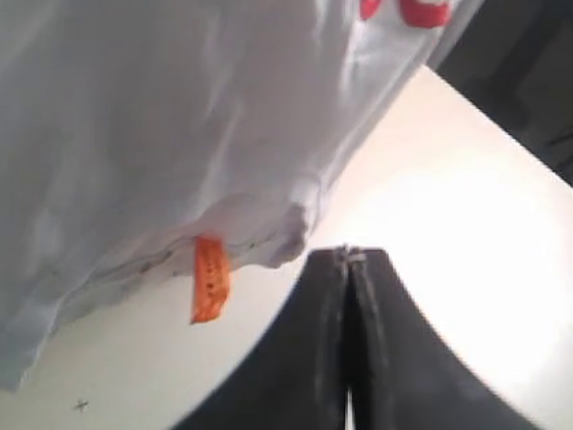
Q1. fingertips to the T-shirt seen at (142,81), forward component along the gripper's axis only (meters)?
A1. Close to 0.136 meters.

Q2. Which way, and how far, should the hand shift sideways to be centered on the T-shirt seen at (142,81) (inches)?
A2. For the T-shirt seen at (142,81): 3.0 inches left.

